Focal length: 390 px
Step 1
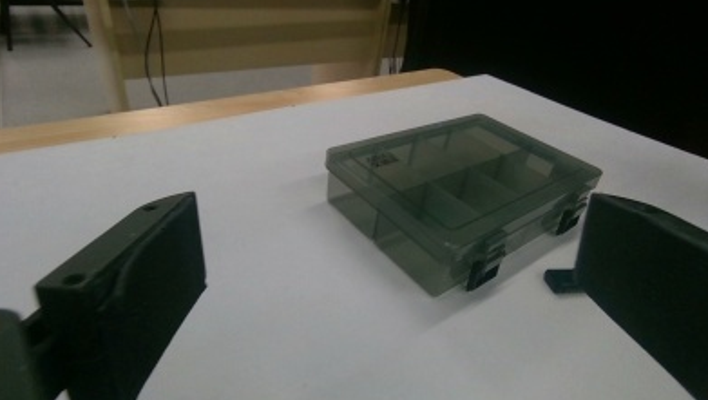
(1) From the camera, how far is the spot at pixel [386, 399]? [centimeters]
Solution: 19.7
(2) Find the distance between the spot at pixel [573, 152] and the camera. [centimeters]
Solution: 47.4
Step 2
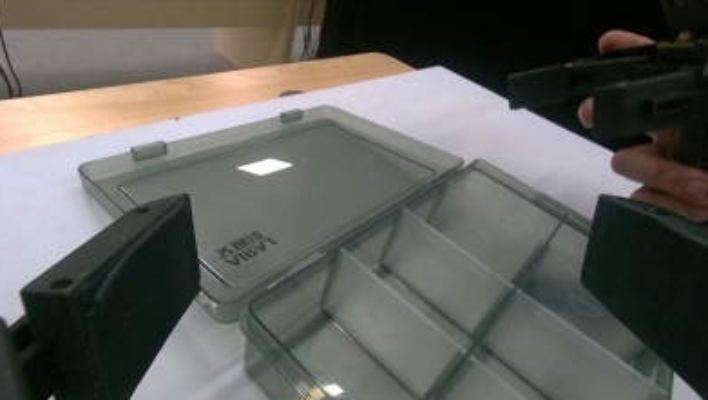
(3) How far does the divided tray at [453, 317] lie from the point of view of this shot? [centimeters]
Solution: 20.1
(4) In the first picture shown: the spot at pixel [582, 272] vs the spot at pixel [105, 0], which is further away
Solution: spot at pixel [105, 0]
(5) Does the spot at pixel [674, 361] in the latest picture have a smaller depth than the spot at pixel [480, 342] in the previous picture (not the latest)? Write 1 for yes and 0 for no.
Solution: 1
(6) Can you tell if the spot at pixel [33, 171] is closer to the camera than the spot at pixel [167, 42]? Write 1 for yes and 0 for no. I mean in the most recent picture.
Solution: 1
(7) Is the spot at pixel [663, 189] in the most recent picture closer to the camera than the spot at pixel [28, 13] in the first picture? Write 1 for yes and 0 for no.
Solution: 1
